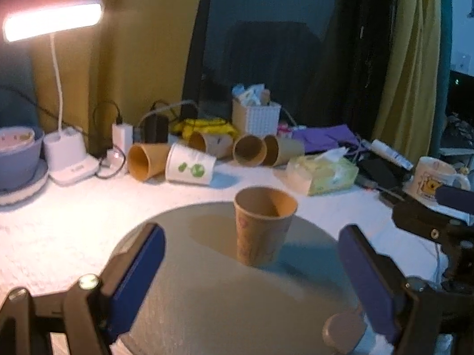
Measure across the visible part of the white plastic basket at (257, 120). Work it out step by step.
Actual span ≈ 11.8 cm
Edges: (232, 116), (278, 120)
Span in pixels = √((278 − 232)² + (120 − 116)²) = 46 px
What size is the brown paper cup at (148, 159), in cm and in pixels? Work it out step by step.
Actual span ≈ 6.2 cm
Edges: (148, 143), (148, 178)
Span in pixels = 178 − 143 = 35 px
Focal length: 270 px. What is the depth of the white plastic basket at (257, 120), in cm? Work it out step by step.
Depth = focal length × actual span / span in pixels = 270 × 11.8 / 46 = 69.3 cm
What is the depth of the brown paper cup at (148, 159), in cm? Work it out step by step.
Depth = focal length × actual span / span in pixels = 270 × 6.2 / 35 = 47.8 cm
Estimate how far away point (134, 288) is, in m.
0.08
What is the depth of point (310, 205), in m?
0.47
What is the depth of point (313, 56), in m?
1.11
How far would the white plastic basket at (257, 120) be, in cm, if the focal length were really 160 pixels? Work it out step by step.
Depth = focal length × actual span / span in pixels = 160 × 11.8 / 46 = 41.0 cm
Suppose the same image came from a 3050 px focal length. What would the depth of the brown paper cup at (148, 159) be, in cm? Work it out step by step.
Depth = focal length × actual span / span in pixels = 3050 × 6.2 / 35 = 540.3 cm
